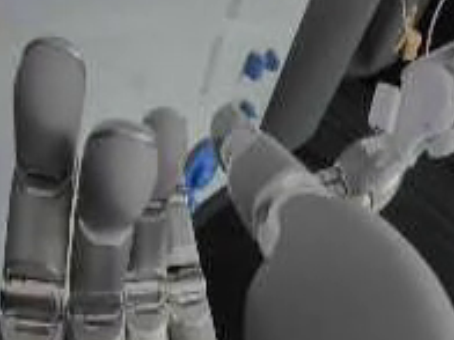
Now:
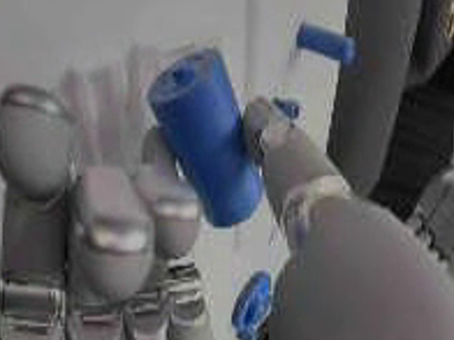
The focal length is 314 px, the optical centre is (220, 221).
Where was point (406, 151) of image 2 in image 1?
[334, 136]
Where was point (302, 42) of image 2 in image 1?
out of view
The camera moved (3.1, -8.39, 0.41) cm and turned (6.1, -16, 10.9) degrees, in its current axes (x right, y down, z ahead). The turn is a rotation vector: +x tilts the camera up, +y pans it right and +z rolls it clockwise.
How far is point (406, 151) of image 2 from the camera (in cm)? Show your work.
Same point in image 1: (334, 136)
Lens distortion: too large to triangulate
Estimated depth ≈ 158.0 cm
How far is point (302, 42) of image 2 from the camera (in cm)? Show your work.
Same point in image 1: out of view, so can't triangulate
Estimated depth ≈ 21.0 cm
